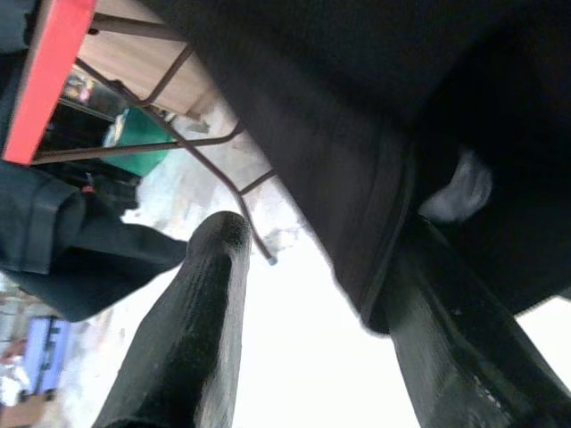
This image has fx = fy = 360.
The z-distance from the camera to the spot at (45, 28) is 9in.
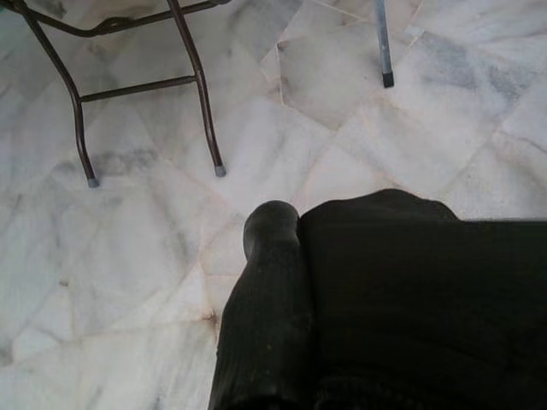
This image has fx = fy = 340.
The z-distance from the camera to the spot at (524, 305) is 3in.
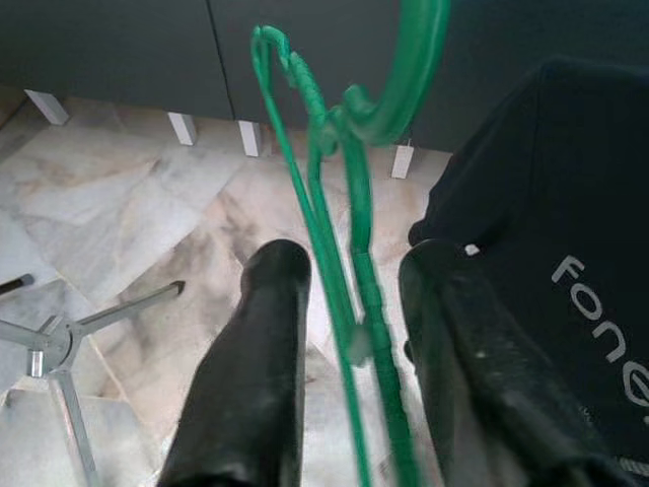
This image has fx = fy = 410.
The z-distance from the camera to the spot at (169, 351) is 33in.
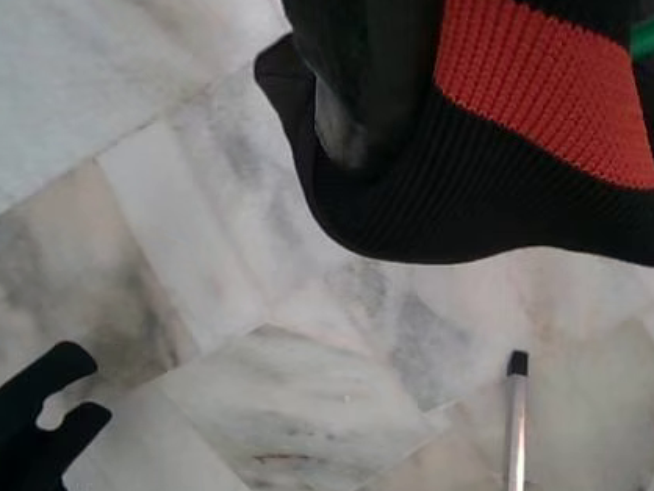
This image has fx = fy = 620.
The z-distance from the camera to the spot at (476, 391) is 35in.
